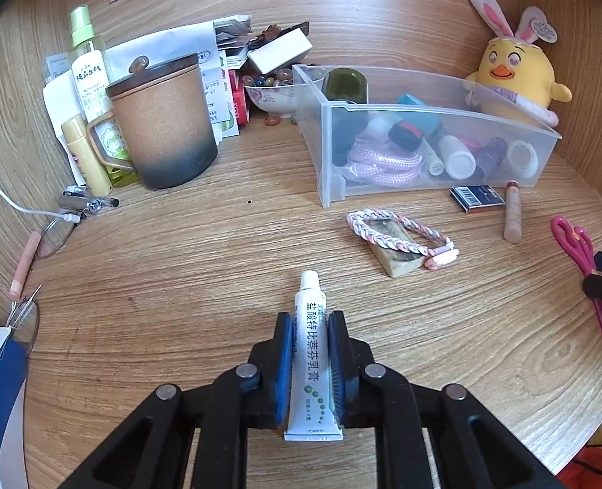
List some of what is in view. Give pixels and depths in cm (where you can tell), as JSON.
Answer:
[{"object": "clear plastic bin", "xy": [441, 119]}, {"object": "brown lidded mug", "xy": [166, 123], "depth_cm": 18.2}, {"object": "wooden bench", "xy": [183, 256], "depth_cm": 16.8}, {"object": "braided bracelet", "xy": [400, 235]}]

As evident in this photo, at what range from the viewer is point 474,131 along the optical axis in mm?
155

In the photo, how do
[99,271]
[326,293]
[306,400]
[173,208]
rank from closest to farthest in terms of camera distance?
1. [306,400]
2. [326,293]
3. [99,271]
4. [173,208]

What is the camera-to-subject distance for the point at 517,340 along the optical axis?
4.21 inches

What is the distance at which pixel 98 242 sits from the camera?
0.186m

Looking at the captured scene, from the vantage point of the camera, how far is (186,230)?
186 mm

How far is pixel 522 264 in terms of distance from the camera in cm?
14.3

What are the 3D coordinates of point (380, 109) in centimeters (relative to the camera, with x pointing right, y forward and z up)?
(4.7, 13.9, 8.2)

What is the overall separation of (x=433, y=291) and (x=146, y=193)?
26.0cm

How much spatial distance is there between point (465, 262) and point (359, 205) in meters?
0.087

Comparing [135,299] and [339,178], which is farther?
[339,178]

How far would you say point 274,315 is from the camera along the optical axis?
0.444 ft

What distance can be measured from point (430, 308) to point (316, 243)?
0.265 feet

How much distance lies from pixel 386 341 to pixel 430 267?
0.179 feet

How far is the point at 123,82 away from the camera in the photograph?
0.143 metres

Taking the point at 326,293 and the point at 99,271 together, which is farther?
the point at 99,271

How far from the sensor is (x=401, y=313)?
13.0 cm

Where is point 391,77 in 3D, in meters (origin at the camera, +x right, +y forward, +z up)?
(0.105, 0.255, 0.201)
